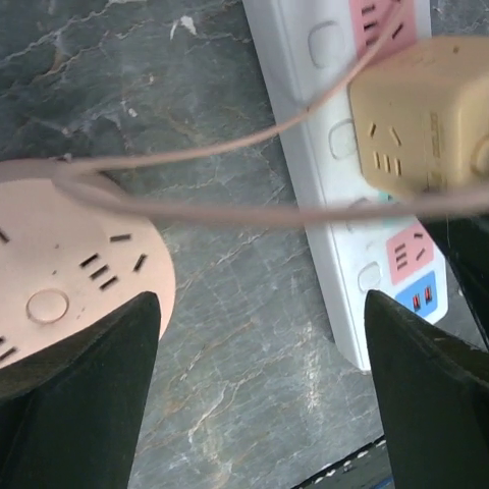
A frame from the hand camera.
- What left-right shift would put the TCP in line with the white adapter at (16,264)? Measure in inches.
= left: 3.4
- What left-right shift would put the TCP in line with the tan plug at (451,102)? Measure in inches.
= right: 2.5
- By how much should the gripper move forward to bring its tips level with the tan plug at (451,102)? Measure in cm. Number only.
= 5.0
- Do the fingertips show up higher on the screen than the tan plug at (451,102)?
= no
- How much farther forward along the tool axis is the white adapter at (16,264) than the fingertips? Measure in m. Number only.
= 0.012
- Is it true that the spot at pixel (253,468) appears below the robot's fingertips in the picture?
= yes
